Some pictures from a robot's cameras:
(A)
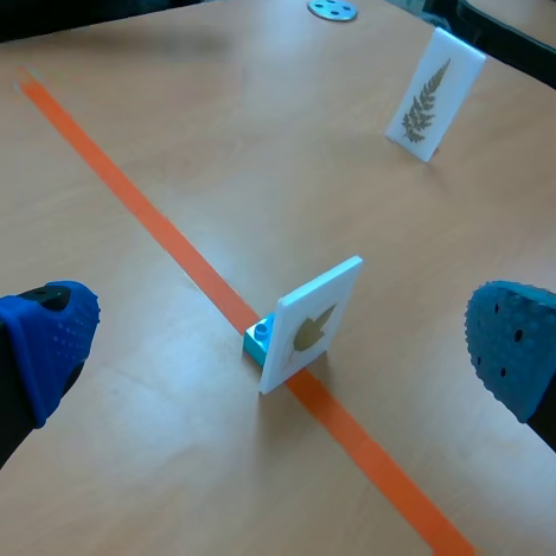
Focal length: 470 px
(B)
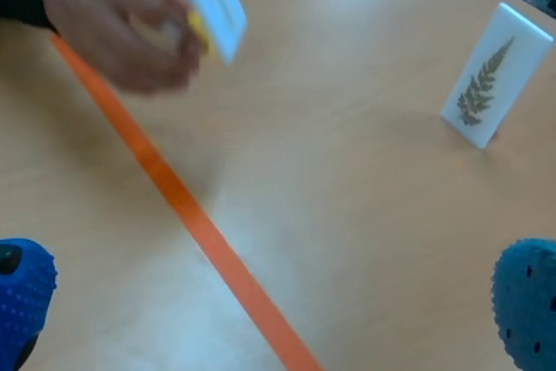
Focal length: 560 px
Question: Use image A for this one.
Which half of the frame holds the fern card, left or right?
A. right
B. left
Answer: A

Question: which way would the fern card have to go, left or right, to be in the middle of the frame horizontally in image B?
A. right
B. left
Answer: B

